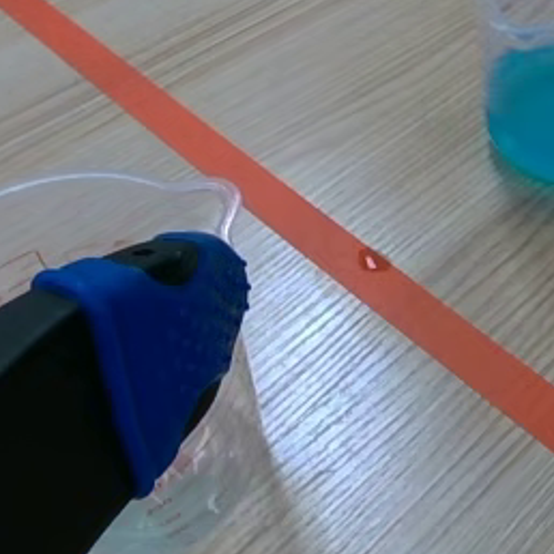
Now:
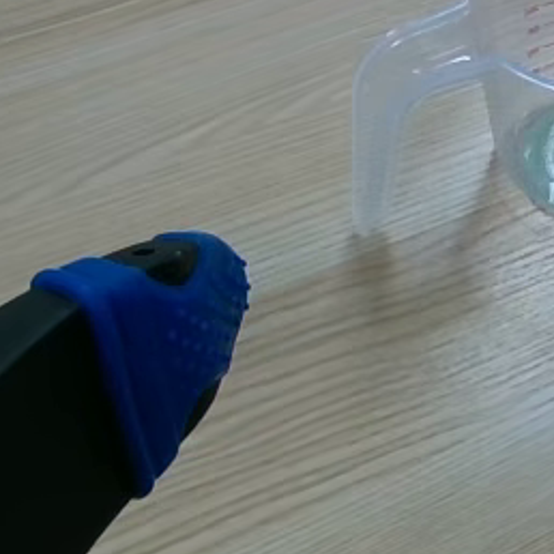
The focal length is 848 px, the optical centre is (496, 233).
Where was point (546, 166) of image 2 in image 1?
hidden
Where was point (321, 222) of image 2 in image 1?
out of view
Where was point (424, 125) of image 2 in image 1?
out of view
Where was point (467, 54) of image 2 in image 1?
out of view
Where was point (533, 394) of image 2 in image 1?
out of view
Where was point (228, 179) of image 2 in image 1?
out of view
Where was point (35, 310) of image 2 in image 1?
on the gripper
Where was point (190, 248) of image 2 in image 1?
on the gripper
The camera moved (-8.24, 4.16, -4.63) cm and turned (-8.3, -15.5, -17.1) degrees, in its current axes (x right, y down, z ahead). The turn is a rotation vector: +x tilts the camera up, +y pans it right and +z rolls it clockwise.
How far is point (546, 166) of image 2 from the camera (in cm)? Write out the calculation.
Same point in image 1: hidden, so can't triangulate
Estimated depth ≈ 29.6 cm
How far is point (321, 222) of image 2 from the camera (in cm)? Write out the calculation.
Same point in image 1: out of view, so can't triangulate
Estimated depth ≈ 32.5 cm
